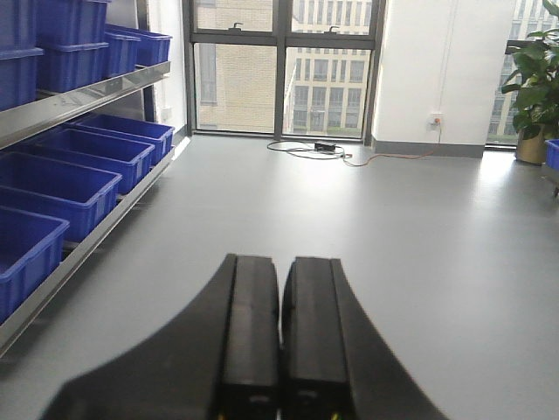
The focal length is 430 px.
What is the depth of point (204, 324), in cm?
9.4
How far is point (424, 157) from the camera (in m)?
3.56
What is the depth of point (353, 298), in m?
0.11
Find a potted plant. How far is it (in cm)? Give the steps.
Pixel: (536, 59)
Edge pixels: (530, 33), (530, 162)
Apparent size = 162 - 33 = 129 px
True size: about 102.8 cm
Depth = focal length * true size / apparent size = 430 * 102.8 / 129 = 342.7 cm
